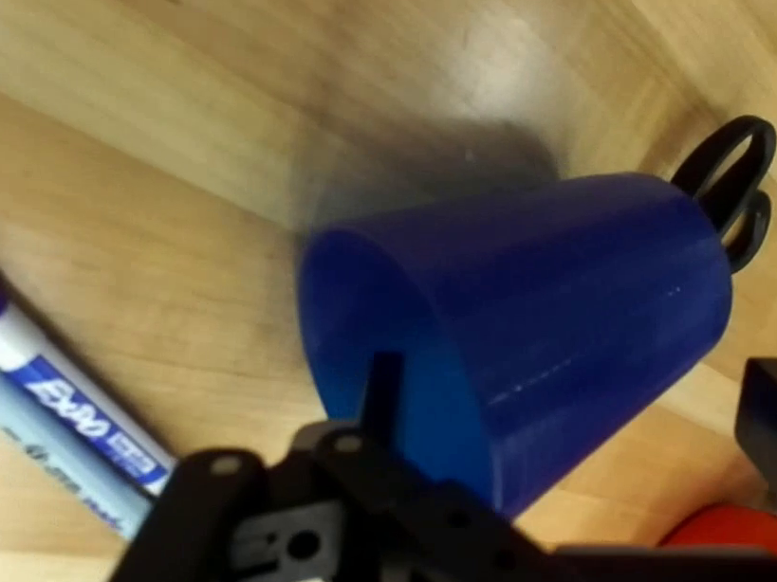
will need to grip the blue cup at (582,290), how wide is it ~2.8 inches
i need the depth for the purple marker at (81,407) ~6.2 inches
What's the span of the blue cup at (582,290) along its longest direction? ~4.5 inches
